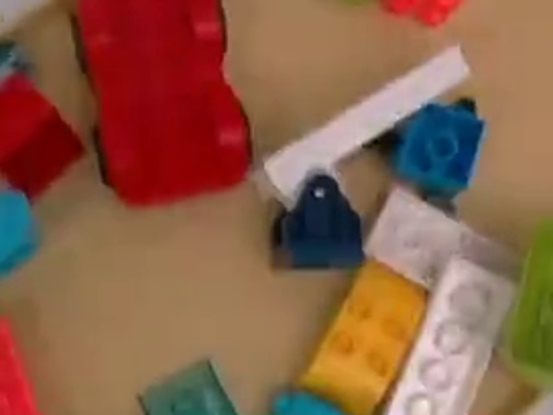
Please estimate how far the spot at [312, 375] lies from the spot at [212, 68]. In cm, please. 13.2 centimeters
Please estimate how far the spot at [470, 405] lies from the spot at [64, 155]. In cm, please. 19.7 centimeters
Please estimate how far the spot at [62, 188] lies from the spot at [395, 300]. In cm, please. 14.7 centimeters
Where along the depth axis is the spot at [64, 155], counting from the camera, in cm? 32.9 centimeters
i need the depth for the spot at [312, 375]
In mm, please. 324 millimeters
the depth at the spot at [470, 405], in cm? 32.9 centimeters
